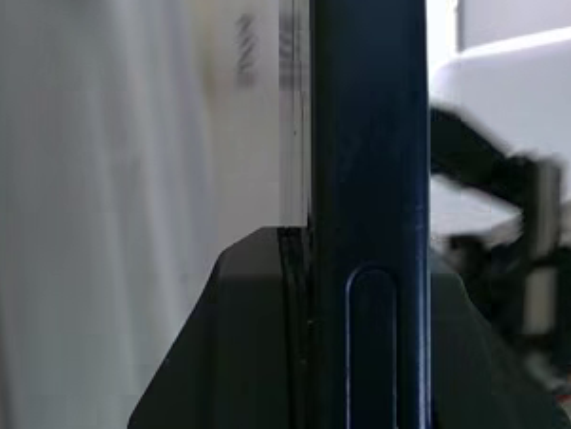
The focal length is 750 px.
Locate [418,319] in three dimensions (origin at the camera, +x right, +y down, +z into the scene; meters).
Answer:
(0.010, 0.008, 0.060)

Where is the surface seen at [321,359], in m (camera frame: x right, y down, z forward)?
(0.003, 0.011, 0.060)

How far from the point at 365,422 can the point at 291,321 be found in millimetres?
15

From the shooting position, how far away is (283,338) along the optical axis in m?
0.07

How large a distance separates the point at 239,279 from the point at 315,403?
2.0cm

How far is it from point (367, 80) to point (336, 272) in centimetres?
1.5

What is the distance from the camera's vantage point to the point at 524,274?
232 millimetres

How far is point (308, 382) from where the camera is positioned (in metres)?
0.06

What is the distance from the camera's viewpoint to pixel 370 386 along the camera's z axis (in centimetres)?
5.9

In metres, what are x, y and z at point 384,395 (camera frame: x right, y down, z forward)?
(0.008, 0.014, 0.059)

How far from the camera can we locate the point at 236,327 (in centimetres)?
7.1

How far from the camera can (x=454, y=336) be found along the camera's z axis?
0.238 feet

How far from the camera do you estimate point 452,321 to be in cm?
7.4

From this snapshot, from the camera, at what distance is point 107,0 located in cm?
22.3

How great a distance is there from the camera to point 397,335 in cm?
5.9
